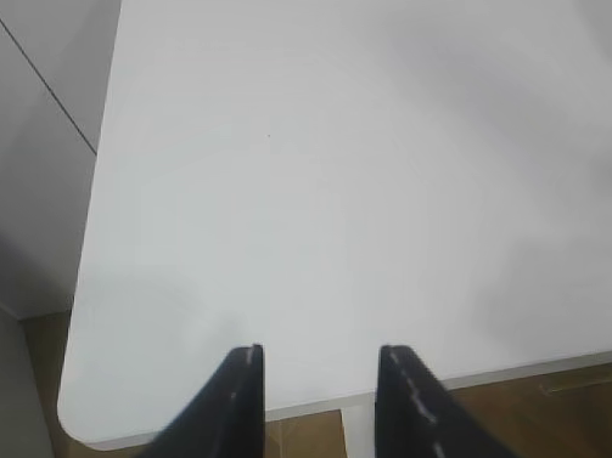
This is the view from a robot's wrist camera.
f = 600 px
farther item, the point at (381,304) vs the point at (470,139) = point at (470,139)
farther item, the point at (546,297) vs the point at (60,119) = point at (60,119)
farther item, the point at (142,164) vs the point at (257,300) = point at (142,164)
true distance the point at (546,297) to the point at (257,300) (meters) = 0.174
depth at the point at (462,369) (meters) = 0.333
